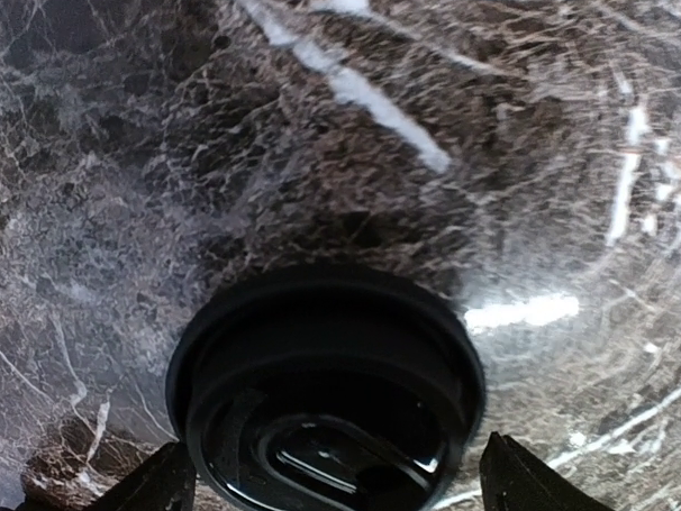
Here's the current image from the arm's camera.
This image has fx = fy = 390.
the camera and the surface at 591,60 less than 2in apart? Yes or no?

no

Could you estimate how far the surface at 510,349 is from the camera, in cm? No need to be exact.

10cm

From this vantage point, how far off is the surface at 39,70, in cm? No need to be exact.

7cm

